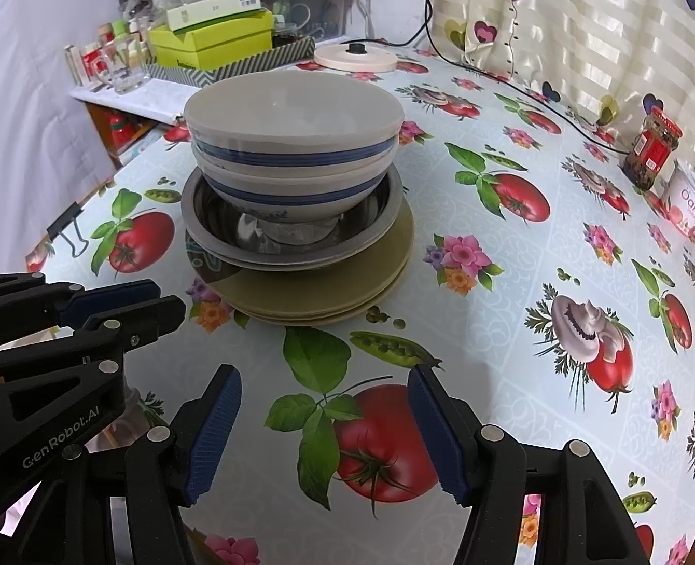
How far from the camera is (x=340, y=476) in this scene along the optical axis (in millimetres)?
146

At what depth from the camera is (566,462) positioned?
0.198 feet

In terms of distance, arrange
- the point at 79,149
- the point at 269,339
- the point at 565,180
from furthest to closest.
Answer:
the point at 79,149
the point at 565,180
the point at 269,339

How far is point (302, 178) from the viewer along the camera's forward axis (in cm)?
12.3

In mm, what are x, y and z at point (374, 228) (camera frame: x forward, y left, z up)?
(155, -14, 26)

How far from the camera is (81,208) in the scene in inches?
9.95

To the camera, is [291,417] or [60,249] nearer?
[291,417]

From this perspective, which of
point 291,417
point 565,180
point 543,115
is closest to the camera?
point 291,417

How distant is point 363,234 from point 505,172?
0.756ft

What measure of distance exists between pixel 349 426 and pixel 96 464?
5.10 inches

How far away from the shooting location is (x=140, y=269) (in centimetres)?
21.1

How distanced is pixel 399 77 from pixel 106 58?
572 mm

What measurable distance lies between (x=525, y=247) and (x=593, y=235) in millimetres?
108

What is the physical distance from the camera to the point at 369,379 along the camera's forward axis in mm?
176

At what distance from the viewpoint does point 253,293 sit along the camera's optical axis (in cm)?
16.3

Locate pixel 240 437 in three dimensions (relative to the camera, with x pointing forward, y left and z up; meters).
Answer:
(0.153, 0.057, -0.085)

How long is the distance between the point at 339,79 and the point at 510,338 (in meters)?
0.199

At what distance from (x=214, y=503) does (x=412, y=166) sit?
0.995 feet

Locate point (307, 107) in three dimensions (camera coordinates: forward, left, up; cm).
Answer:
(16.8, 2.2, 10.4)

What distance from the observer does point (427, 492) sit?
5.55 inches

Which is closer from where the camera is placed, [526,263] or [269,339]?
[269,339]

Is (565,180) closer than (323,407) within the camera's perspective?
No

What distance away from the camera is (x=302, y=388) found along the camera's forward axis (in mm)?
172
